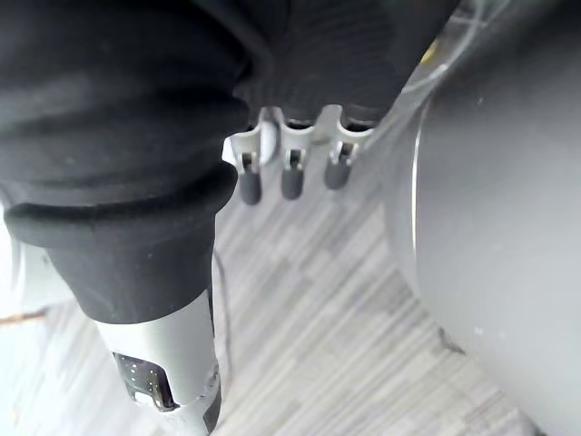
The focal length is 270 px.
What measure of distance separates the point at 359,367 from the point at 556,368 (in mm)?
571

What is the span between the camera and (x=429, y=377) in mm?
535

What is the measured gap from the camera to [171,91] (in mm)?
42

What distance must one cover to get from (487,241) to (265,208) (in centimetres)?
64.2

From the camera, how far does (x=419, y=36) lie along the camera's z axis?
7.1cm

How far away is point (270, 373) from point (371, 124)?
74.7cm

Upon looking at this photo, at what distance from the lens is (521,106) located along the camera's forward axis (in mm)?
98

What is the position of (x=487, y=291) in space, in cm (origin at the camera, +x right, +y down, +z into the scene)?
(8.7, 2.7, 11.7)

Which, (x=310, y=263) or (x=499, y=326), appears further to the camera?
(x=310, y=263)

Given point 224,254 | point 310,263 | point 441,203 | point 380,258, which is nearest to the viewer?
point 441,203

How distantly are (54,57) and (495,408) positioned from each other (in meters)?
0.695

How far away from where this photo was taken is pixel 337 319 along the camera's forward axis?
0.635 m

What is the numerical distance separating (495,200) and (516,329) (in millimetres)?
53

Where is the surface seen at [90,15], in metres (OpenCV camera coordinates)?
(-0.025, -0.027, 0.034)

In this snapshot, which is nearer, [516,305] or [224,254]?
[516,305]

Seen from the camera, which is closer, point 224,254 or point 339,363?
point 339,363

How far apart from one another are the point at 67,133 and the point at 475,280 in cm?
14.6

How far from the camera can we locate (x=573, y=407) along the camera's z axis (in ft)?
0.320

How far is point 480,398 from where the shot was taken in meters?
0.494

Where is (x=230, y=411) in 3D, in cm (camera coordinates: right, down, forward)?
(-15.5, 53.6, 79.9)

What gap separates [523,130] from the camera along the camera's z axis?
0.319 ft

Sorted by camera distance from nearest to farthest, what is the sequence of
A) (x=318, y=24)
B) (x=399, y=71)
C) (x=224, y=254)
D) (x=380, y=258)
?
1. (x=318, y=24)
2. (x=399, y=71)
3. (x=380, y=258)
4. (x=224, y=254)

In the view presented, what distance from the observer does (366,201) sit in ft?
2.004
